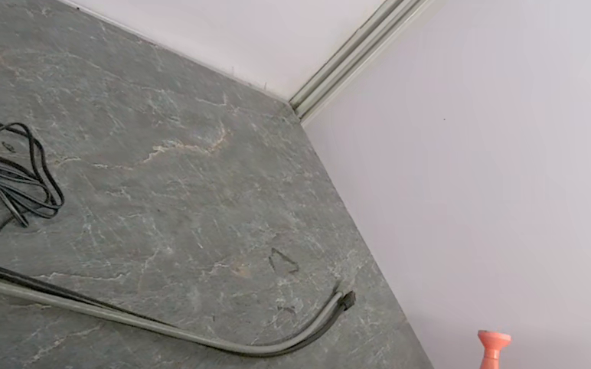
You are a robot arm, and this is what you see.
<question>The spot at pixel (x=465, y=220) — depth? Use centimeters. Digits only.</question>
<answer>77.4</answer>
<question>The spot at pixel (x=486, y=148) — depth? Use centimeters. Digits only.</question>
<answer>77.2</answer>
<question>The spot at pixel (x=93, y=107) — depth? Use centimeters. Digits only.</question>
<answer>52.5</answer>
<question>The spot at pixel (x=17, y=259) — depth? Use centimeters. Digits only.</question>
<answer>36.7</answer>
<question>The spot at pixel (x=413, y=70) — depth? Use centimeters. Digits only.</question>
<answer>85.6</answer>
